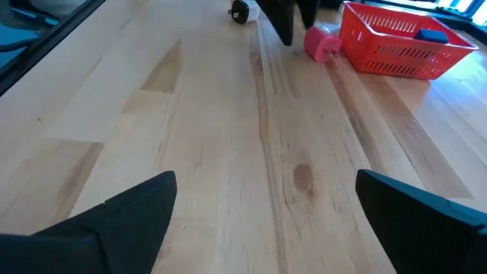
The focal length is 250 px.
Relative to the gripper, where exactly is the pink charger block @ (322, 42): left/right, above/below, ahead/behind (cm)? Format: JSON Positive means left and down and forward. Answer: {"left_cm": -8.5, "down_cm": -5.9, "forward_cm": 25.2}
